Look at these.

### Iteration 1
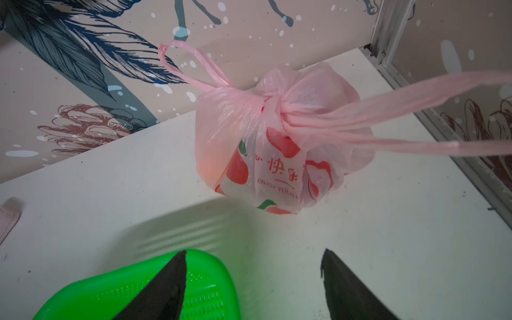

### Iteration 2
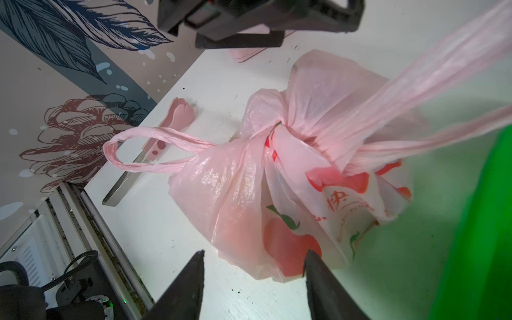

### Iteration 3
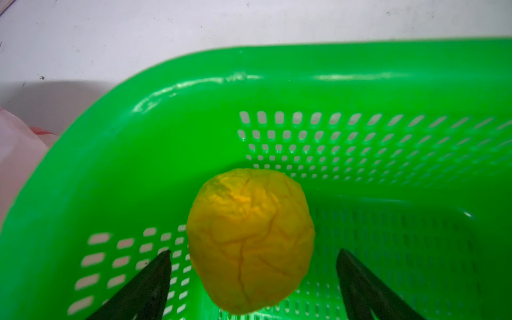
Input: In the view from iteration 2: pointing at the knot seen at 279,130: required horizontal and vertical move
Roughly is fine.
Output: right: 1 inch, up: 2 inches
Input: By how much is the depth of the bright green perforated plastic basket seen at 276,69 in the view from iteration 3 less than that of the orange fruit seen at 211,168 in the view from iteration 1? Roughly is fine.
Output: 9 inches
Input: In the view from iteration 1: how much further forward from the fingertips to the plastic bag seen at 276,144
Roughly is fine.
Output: around 5 inches
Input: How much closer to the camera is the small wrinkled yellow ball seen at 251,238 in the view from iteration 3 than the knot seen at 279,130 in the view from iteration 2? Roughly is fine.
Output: 2 inches
